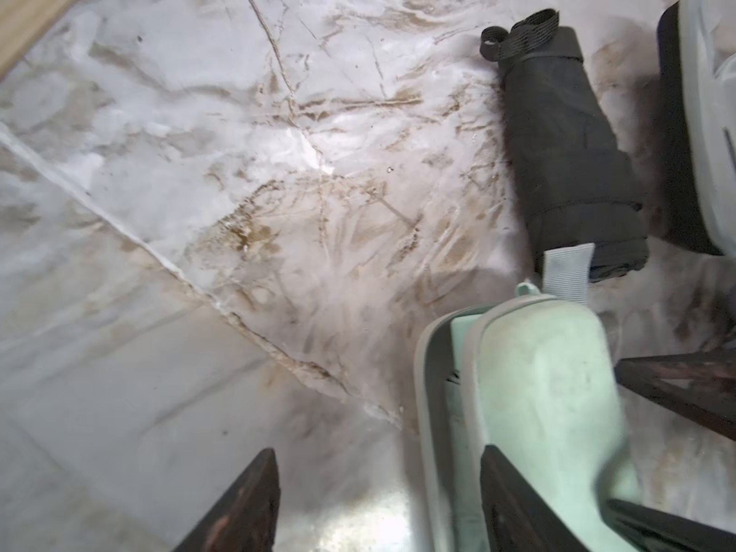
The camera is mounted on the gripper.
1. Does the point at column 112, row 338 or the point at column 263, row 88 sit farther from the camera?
The point at column 263, row 88
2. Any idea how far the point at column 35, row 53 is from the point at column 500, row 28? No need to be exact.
26 cm
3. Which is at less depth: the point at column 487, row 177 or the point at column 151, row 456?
The point at column 151, row 456
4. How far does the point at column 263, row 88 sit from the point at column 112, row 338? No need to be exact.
14 cm
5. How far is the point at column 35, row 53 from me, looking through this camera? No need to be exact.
17 cm
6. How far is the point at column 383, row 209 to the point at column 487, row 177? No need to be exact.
7 cm
